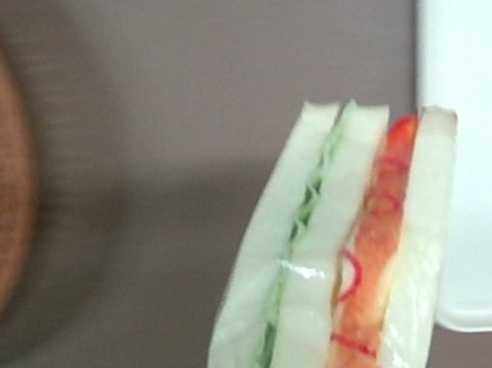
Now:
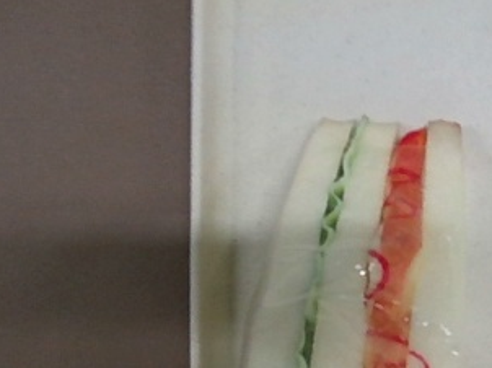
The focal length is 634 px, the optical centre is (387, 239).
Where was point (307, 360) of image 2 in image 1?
moved
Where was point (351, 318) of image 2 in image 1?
moved
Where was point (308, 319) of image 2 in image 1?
moved
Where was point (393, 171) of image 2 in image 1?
moved
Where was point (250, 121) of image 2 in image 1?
[455, 35]
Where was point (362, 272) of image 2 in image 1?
moved
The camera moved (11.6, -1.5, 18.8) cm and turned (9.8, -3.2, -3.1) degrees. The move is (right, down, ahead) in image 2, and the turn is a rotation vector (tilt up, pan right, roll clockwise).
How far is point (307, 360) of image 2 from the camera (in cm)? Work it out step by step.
Match in image 1: it moved, so can't triangulate
Estimated depth ≈ 14.9 cm
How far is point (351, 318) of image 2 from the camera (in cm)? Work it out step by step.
Match in image 1: it moved, so can't triangulate
Estimated depth ≈ 15.7 cm
